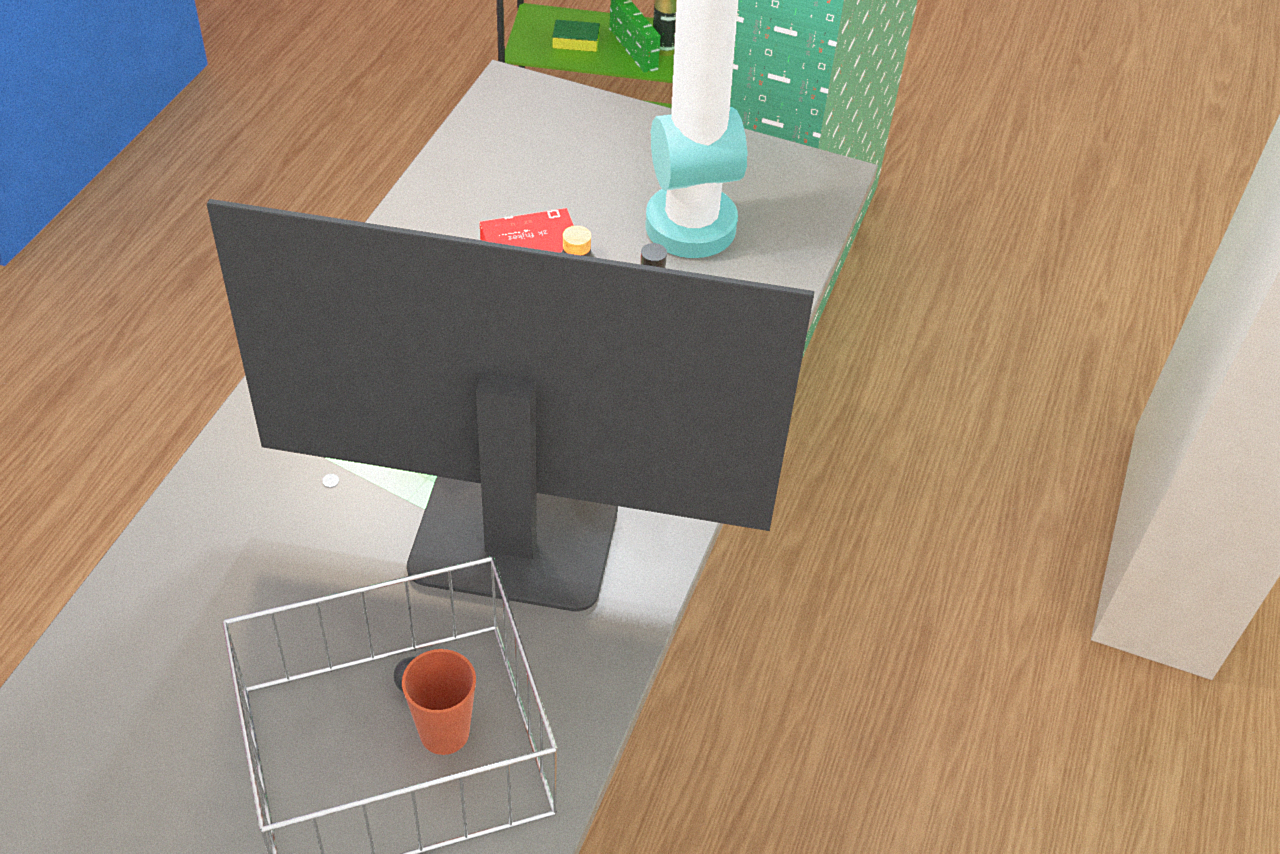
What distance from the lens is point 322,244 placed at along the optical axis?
1.388 meters

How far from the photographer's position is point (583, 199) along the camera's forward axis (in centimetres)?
209.6

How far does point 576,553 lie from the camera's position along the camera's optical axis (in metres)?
1.675

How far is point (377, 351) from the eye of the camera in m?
1.488

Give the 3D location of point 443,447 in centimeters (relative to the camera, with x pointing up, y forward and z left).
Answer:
(-2.2, 158.5, 21.2)

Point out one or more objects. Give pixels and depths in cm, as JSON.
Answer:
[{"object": "monitor", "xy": [514, 386], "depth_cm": 147.4}]

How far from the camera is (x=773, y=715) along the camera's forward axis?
8.548 ft

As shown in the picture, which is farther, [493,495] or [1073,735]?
[1073,735]

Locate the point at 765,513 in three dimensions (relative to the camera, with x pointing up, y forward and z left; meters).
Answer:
(-0.093, 1.576, -0.134)

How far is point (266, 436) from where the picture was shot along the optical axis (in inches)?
63.95

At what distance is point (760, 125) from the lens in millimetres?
2474

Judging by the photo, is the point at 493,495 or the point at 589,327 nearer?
the point at 589,327

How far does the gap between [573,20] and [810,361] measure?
1.053 metres

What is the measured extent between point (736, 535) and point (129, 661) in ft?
4.885

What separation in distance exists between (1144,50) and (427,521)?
3053 millimetres

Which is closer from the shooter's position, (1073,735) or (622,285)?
(622,285)

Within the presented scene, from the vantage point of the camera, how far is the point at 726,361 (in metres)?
1.413

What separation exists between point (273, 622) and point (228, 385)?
5.514ft
